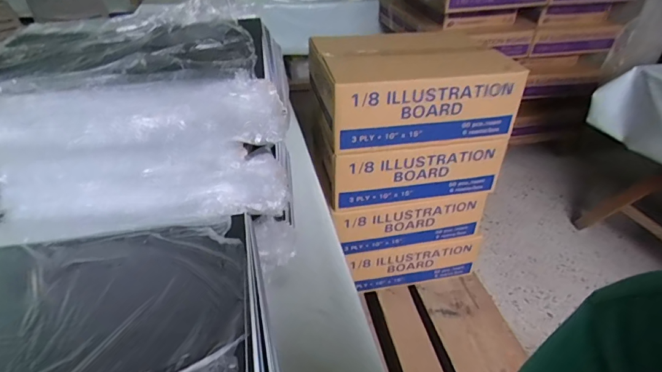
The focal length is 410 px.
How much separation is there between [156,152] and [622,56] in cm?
260.0

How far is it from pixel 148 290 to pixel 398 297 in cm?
107.2

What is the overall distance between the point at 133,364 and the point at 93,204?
26.3 centimetres

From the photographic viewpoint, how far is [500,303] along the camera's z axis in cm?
165.8

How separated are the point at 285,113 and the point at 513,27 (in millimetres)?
1909

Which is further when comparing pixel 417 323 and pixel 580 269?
pixel 580 269

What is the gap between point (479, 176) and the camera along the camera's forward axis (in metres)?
1.266

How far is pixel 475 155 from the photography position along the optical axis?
1214 mm

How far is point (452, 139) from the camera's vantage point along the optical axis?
116.1cm

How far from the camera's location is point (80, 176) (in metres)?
0.551

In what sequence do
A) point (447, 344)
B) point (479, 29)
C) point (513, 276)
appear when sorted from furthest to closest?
point (479, 29)
point (513, 276)
point (447, 344)

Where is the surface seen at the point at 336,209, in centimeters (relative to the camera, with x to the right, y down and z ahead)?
(1.6, 7.1, 123.7)

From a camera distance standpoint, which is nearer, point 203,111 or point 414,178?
point 203,111

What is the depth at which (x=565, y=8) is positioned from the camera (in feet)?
6.470

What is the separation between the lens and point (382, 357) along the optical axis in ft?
4.238

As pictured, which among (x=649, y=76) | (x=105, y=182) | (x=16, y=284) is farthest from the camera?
(x=649, y=76)

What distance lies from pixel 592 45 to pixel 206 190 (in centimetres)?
242.5

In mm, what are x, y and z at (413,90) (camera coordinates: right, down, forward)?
(210, -242, 1050)

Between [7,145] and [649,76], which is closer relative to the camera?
[7,145]

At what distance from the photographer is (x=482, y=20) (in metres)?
2.035

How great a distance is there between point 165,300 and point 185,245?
80mm

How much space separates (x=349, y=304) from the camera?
2.349 ft

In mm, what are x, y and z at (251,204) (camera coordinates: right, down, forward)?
(-118, 28, 612)
